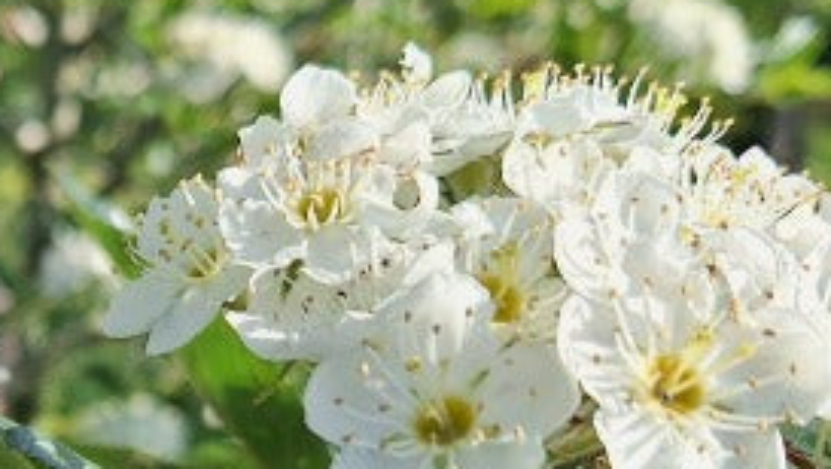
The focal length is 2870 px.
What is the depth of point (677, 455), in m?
0.23
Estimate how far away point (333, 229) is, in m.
0.25
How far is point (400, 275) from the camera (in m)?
0.24
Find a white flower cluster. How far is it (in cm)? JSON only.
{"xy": [552, 293], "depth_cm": 24.1}
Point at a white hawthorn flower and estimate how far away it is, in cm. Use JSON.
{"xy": [692, 388], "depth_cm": 23.1}
